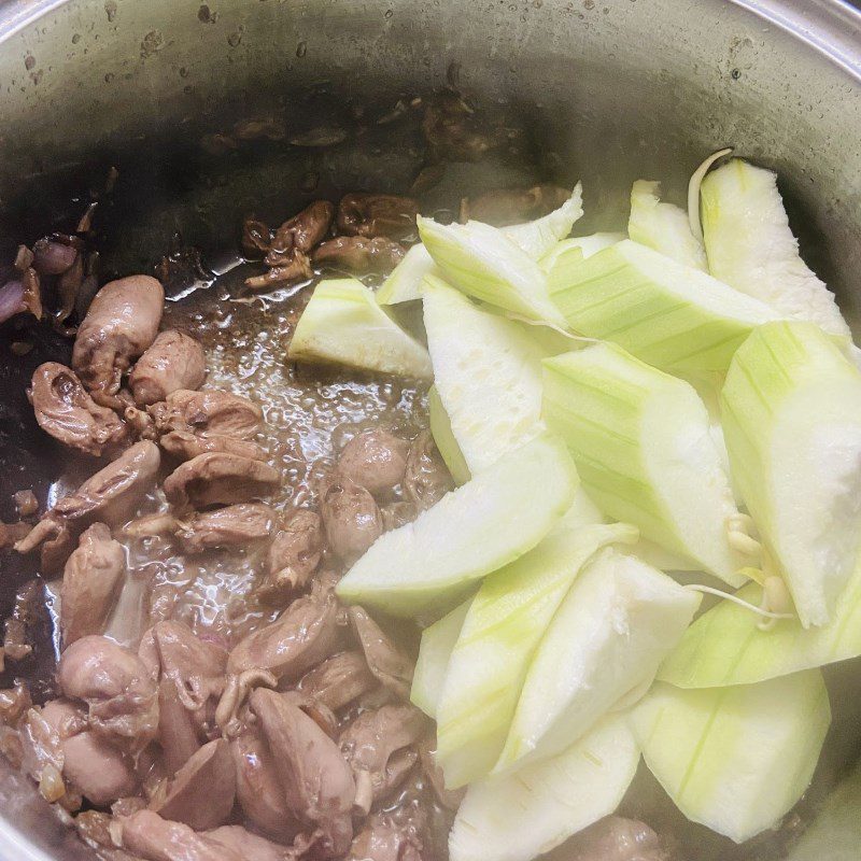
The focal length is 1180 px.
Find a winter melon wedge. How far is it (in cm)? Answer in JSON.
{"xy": [507, 646], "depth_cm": 28.9}
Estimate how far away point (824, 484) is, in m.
0.29
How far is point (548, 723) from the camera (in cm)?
28.1
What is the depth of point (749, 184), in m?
0.36
